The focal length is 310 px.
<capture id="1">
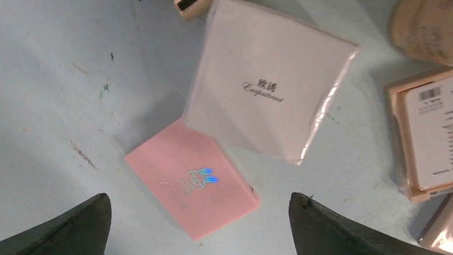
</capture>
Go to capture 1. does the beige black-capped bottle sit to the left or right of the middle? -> right
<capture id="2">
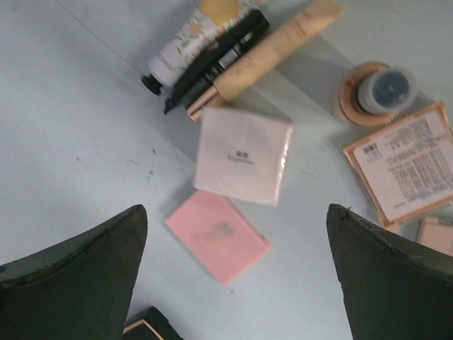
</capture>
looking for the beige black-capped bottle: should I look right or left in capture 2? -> right
